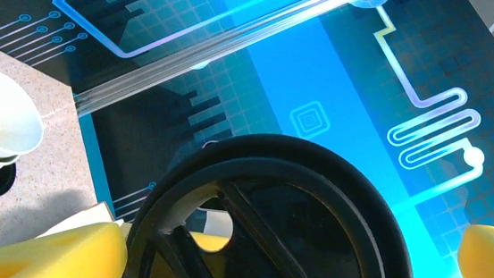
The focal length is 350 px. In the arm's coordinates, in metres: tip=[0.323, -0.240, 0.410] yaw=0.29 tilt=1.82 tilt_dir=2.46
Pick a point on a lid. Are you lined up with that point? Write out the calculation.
Lid: pixel (269, 240)
Where the gripper would land if it went straight down: (290, 241)
Gap right in the picture ≈ -0.002 m
Gap up in the picture ≈ 0.001 m
Picture right, in the arm's axes = (cos(yaw), sin(yaw)) = (cos(0.29), sin(0.29)) = (0.958, 0.286)
Picture up, in the arm's axes = (-sin(yaw), cos(yaw)) = (-0.286, 0.958)
Move = gap right × picture right + gap up × picture up = -0.002 × (0.958, 0.286) + 0.001 × (-0.286, 0.958) = (-0.002, 0.000) m
New position = tip + move = (0.323, -0.240) + (-0.002, 0.000) = (0.321, -0.240) m
Distance to move = √((-0.002)² + 0.000²) = 0.002 m
Lined up (within 0.02 m)? 0.002 < 0.02, so yes
